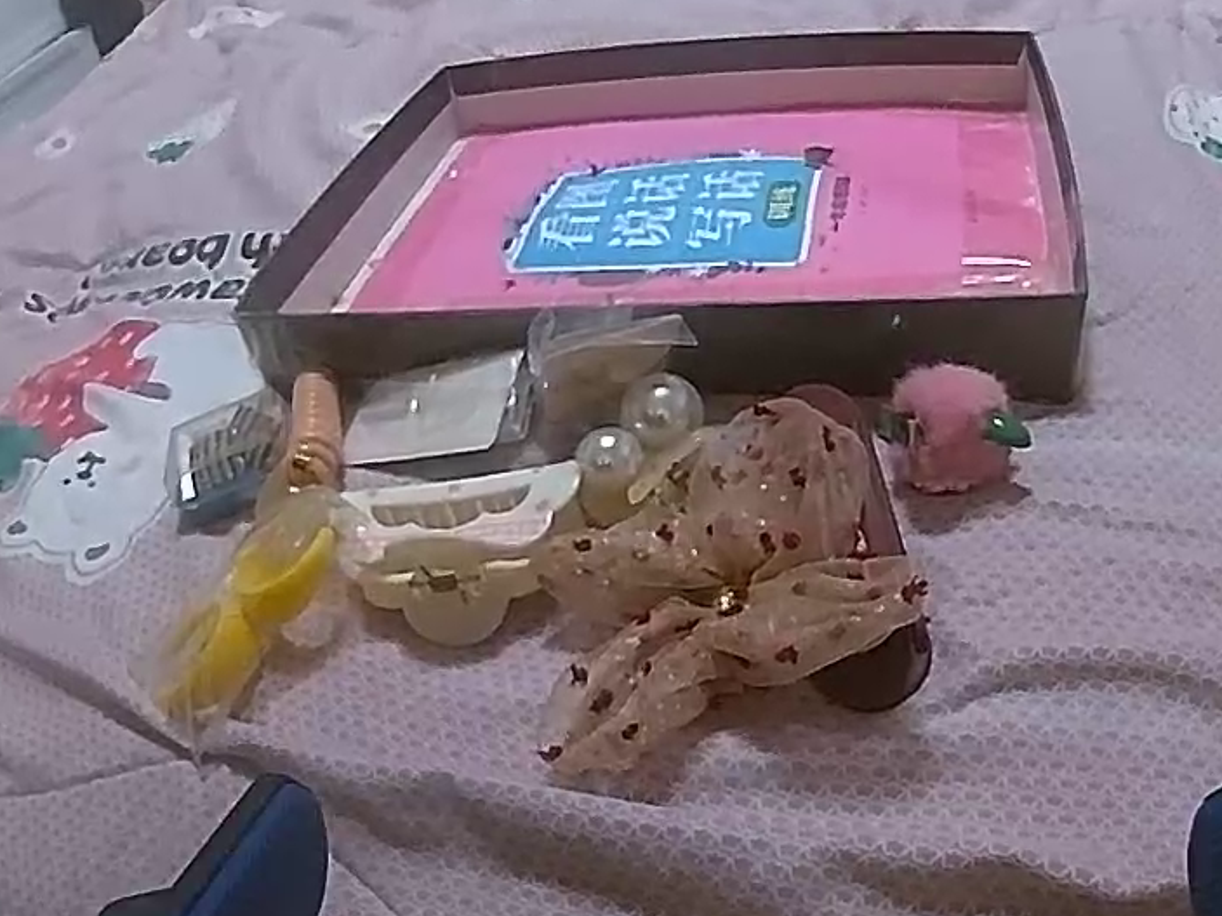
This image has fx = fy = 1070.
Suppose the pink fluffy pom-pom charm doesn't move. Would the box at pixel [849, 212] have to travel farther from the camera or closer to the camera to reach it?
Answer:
closer
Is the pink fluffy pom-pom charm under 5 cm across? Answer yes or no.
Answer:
yes
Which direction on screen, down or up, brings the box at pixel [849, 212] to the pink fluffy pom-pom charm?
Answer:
down
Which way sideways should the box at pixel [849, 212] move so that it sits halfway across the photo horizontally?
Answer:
left
